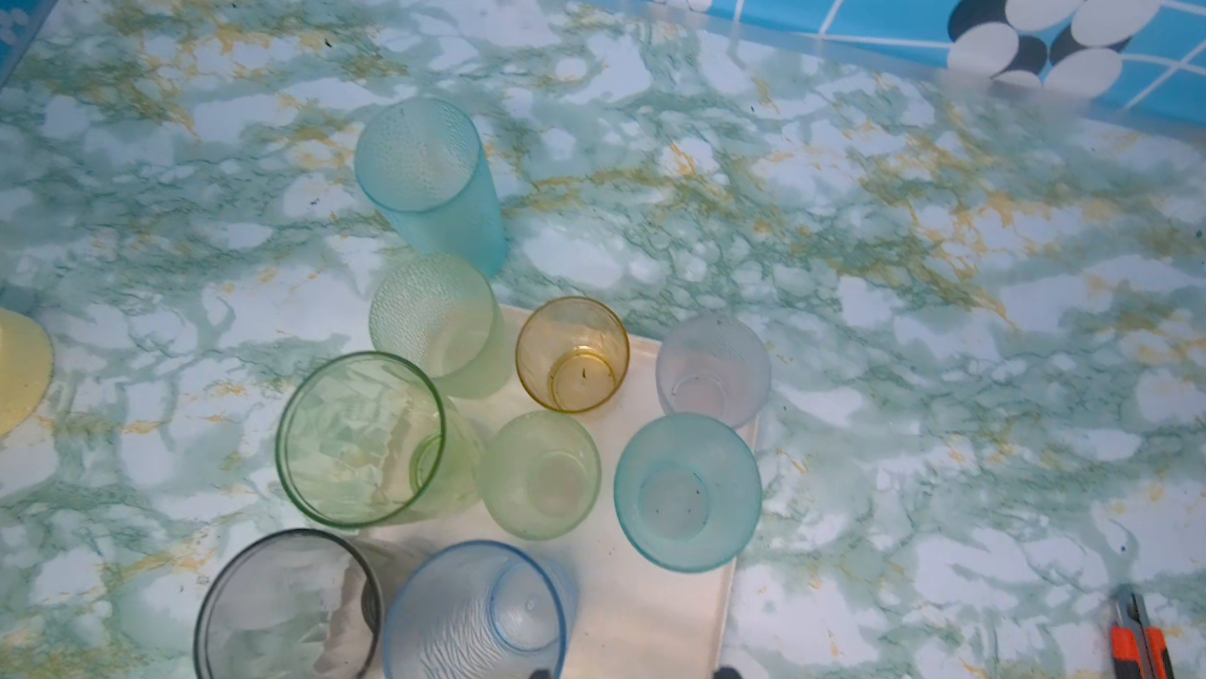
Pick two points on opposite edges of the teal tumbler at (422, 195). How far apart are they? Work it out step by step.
Actual size ~ 7.2 cm
Opposite edges: (378, 208), (490, 176)
Size in pixels = sqrt((490 - 378)**2 + (208 - 176)**2) = 116 px
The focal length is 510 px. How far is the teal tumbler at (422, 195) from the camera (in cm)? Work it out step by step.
Distance from the camera = focal length * actual size / size in pixels = 510 * 7.2 / 116 = 31.7 cm
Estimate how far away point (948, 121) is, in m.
0.47
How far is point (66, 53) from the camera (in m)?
0.48
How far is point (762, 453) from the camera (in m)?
0.40
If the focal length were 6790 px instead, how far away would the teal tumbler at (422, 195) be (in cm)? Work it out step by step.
Distance from the camera = focal length * actual size / size in pixels = 6790 * 7.2 / 116 = 421.4 cm
